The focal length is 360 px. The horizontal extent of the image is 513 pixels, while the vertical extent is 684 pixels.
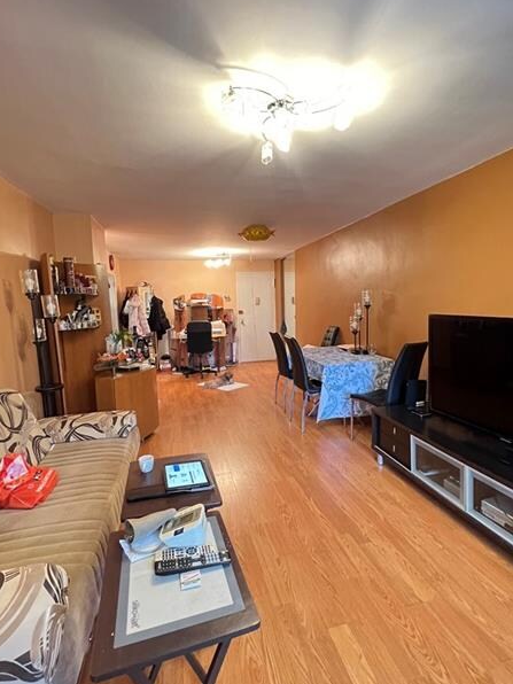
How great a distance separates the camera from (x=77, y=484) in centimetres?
187

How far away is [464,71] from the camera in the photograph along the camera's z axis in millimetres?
1526

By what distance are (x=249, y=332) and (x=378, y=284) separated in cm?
413

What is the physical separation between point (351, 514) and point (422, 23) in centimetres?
242

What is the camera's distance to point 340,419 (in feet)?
13.4

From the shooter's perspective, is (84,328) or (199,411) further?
(199,411)

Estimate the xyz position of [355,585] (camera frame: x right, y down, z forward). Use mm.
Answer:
(471, 1162, 1704)

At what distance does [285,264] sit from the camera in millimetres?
7775

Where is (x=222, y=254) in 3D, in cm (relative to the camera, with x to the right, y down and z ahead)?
(-64, -164, 676)

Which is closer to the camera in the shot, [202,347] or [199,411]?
[199,411]

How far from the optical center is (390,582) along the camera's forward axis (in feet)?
5.63

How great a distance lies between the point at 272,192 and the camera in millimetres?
3163

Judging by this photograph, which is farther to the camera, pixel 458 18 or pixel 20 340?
pixel 20 340

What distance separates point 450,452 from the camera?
2104 millimetres

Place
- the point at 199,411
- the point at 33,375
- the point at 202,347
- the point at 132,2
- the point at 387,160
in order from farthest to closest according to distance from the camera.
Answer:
the point at 202,347 > the point at 199,411 > the point at 33,375 > the point at 387,160 > the point at 132,2

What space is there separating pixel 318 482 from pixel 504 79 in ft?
8.34

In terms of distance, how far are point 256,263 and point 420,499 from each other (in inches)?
243

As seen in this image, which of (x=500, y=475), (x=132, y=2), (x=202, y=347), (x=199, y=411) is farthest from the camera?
(x=202, y=347)

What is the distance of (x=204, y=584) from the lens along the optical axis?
1075 millimetres

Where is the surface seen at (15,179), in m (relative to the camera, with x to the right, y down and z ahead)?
(-1.79, -1.21, 2.68)

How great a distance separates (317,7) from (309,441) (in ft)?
10.1

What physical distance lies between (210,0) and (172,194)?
6.87 ft

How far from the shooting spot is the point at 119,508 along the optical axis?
190 cm
